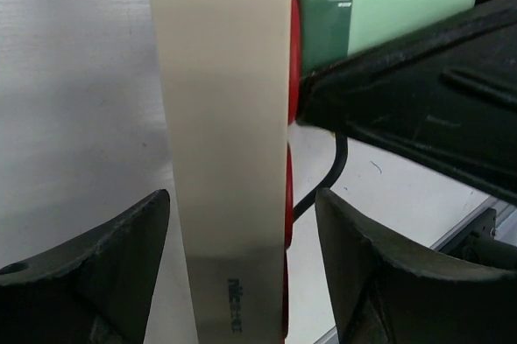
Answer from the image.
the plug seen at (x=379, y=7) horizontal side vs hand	right
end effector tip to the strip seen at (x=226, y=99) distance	8cm
